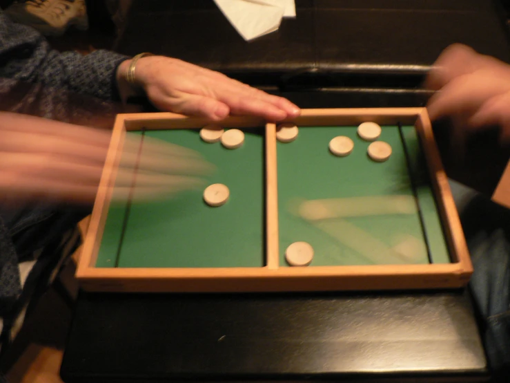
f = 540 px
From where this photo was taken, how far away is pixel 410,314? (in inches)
20.0 in
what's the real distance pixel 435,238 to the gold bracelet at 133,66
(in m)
0.423 m
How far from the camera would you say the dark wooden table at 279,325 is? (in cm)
51.0 cm
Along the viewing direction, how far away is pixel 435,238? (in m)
0.526 m
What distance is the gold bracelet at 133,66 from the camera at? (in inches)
27.1 in
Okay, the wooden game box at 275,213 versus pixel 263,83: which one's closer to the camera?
The wooden game box at 275,213
